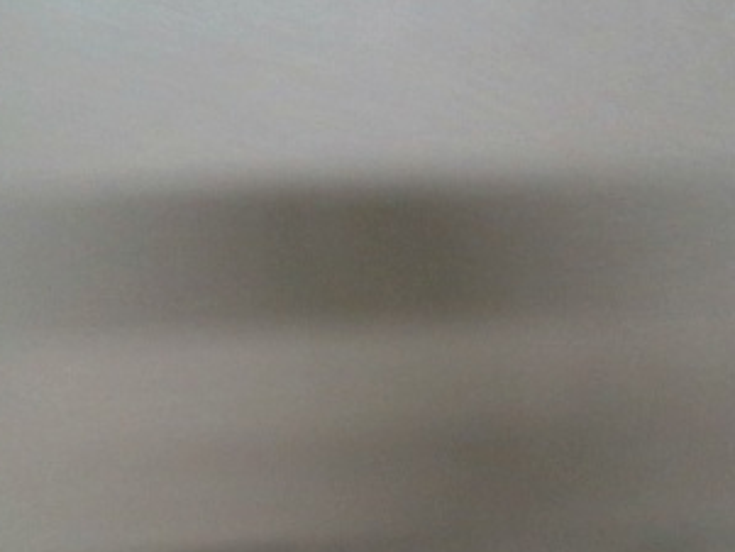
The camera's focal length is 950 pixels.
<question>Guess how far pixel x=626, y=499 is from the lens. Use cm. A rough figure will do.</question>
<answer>The camera is 21 cm from pixel x=626, y=499.</answer>
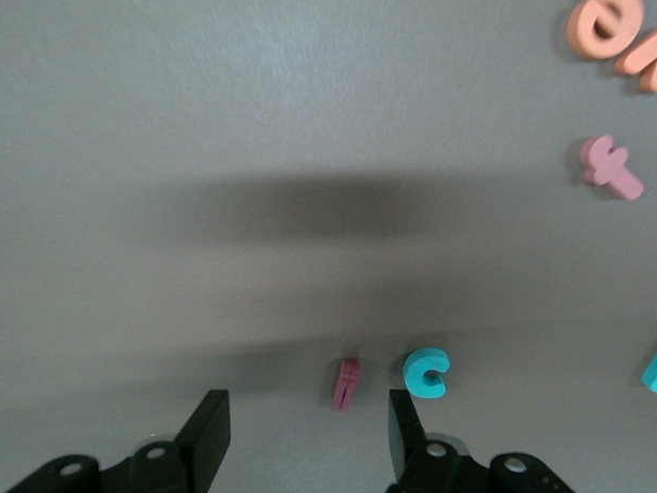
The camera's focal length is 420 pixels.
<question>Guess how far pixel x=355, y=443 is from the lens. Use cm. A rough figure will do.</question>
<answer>The camera is 22 cm from pixel x=355, y=443.</answer>
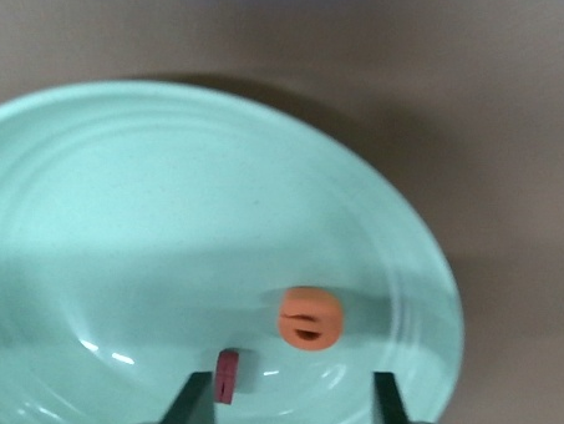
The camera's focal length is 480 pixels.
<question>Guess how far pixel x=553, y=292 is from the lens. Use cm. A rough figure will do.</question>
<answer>The camera is 18 cm from pixel x=553, y=292.</answer>
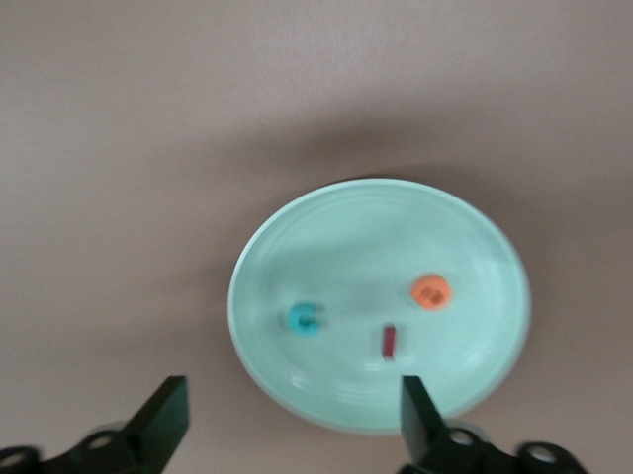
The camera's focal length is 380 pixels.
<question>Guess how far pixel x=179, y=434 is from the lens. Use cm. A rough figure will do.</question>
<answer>The camera is 14 cm from pixel x=179, y=434.</answer>
